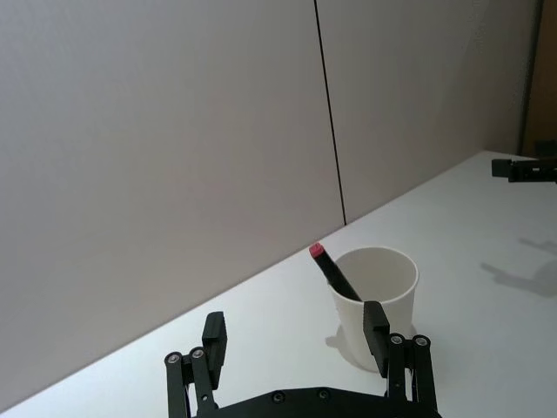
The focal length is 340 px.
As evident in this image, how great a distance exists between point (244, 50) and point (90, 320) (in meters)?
0.399

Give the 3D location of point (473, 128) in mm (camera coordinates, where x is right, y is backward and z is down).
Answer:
(429, -752, -166)

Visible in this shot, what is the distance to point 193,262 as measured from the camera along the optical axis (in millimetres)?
489

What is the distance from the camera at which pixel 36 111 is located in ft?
1.136

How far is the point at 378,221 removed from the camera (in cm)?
62.0

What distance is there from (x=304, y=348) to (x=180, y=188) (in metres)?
0.254

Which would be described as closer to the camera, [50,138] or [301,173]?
[50,138]

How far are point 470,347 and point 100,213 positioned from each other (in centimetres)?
44.9

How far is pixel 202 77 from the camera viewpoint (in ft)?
1.383

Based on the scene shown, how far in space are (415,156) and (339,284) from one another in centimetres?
44.0

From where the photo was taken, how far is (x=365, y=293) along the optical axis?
15.25 inches

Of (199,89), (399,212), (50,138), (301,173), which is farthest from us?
(399,212)

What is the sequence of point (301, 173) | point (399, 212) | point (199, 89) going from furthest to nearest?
point (399, 212) > point (301, 173) > point (199, 89)

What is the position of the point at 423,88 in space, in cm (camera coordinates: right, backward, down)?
(26.6, -63.1, -21.4)

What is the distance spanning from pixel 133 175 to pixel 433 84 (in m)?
0.555

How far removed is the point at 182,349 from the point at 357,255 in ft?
0.844

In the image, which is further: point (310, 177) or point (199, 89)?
point (310, 177)

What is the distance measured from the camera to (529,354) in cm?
35.8

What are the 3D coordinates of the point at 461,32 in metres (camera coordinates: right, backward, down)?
(0.344, -0.642, -0.323)

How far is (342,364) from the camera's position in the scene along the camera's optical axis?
1.261 ft

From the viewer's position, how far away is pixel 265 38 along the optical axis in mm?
449

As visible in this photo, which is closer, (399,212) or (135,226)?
(135,226)

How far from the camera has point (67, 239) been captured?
395mm
